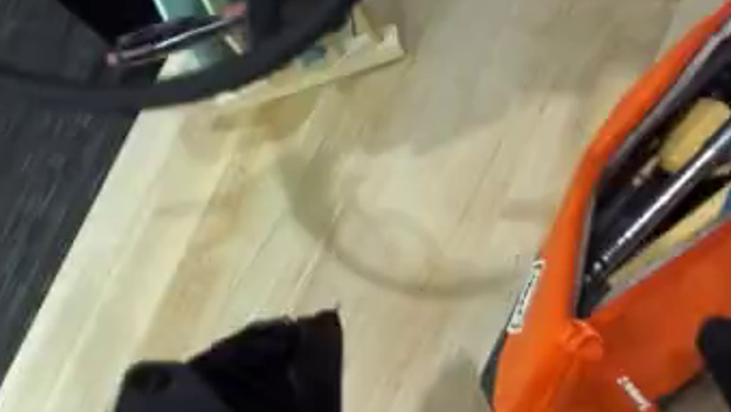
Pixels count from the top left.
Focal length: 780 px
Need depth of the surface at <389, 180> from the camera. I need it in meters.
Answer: Around 0.475 m
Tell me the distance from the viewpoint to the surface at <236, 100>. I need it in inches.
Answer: Around 20.4 in
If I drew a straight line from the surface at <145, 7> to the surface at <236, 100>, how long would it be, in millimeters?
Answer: Around 1176 mm
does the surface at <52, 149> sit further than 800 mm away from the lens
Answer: Yes
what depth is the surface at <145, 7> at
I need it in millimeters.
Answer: Around 1591 mm
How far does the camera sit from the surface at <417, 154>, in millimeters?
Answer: Around 475 mm
